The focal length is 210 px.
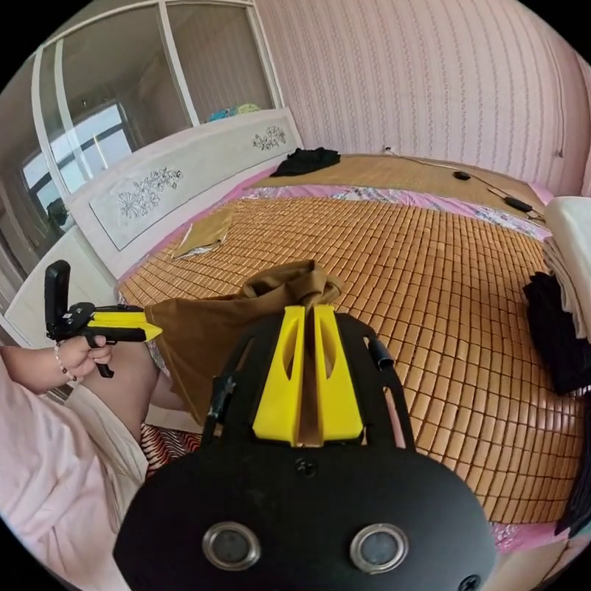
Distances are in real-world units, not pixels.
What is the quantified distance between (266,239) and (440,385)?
2.036 feet

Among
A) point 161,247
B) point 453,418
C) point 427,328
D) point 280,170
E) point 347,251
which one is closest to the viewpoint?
point 453,418

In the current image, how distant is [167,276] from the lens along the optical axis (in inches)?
27.36

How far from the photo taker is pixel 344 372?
73 millimetres

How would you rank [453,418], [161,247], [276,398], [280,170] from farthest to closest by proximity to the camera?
[280,170] → [161,247] → [453,418] → [276,398]

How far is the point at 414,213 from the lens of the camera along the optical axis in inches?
23.99

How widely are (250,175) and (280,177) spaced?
0.830 feet

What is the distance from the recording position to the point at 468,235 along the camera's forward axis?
1.560 feet

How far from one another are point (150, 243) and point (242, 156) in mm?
871

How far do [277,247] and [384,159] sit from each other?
126.0cm

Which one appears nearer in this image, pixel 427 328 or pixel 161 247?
pixel 427 328

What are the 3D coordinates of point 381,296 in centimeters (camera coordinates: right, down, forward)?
(17.5, 0.2, 39.8)

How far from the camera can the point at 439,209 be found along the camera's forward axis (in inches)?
23.75

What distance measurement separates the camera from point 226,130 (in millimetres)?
1139

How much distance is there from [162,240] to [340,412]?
1286 mm

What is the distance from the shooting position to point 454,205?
61.3cm

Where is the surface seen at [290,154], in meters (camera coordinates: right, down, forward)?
(-0.059, -1.232, 1.588)

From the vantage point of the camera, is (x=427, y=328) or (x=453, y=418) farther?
(x=427, y=328)

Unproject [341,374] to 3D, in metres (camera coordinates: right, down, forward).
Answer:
(0.017, 0.030, 0.073)

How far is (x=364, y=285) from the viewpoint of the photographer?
0.435m

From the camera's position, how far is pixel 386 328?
0.343m

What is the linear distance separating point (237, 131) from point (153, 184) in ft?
2.371

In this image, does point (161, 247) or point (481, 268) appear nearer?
point (481, 268)
